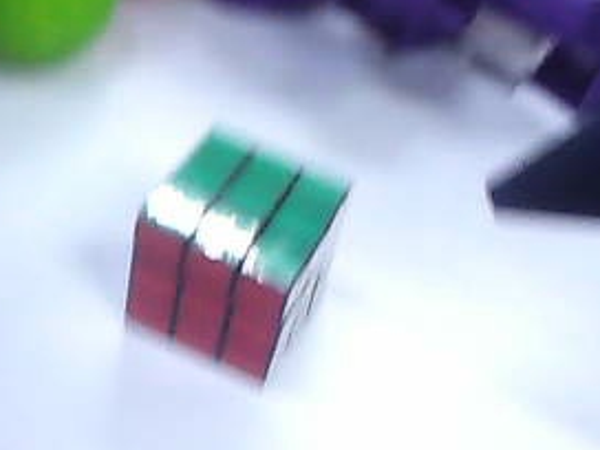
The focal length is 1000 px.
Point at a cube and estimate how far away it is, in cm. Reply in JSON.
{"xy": [232, 248], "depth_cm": 32.2}
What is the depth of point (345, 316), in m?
0.388
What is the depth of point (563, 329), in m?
0.406
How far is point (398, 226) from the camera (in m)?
0.429
